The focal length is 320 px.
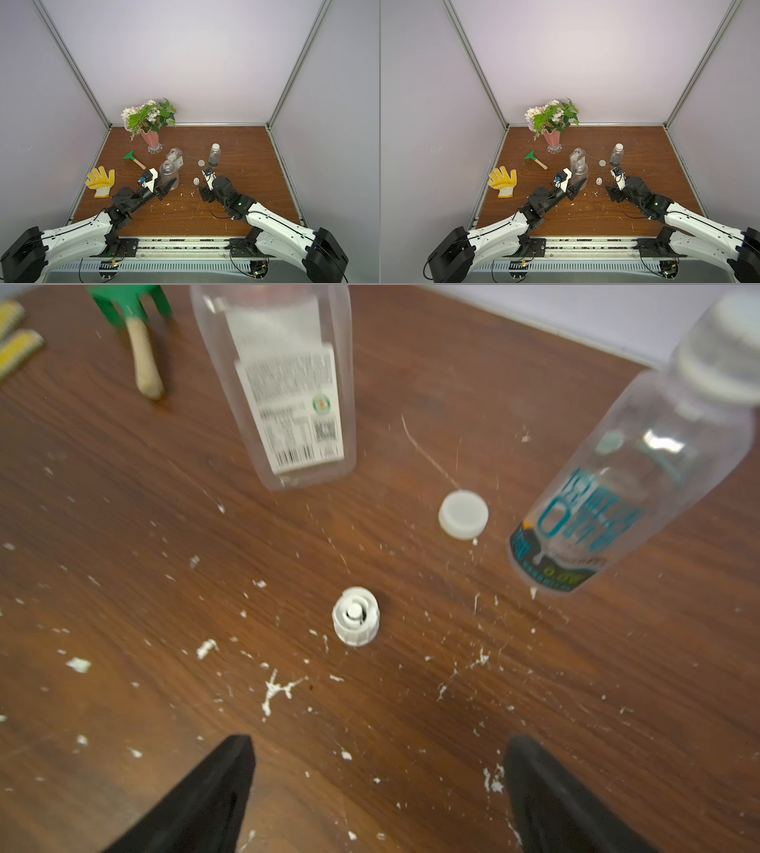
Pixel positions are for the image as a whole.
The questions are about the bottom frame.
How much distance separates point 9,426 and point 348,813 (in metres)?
0.461

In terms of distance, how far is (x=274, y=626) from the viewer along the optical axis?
0.779 feet

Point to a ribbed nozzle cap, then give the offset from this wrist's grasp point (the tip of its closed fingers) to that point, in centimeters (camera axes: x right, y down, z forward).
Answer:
(355, 614), offset (-1.3, -2.1, 13.0)

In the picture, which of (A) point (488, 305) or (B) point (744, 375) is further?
(A) point (488, 305)

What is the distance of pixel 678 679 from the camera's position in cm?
24.6

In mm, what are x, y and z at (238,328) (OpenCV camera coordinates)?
(-83, -132, 184)

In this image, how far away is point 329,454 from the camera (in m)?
0.272

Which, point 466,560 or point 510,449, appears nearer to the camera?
point 466,560

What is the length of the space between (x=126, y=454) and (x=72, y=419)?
8.3cm

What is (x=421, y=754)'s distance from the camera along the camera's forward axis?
20.8cm

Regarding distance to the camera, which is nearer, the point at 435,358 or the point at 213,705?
the point at 213,705

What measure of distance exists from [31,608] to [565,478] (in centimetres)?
38.6

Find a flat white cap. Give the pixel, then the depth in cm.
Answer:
(464,515), 29.0 cm

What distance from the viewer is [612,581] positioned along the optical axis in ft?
0.926

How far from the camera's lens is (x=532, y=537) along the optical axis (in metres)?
0.236

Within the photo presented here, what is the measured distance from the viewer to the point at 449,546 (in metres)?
0.285

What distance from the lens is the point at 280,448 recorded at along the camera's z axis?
25.0 cm

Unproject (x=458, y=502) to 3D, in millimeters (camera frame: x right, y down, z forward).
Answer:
(71, -56, 296)

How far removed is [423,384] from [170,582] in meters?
0.340
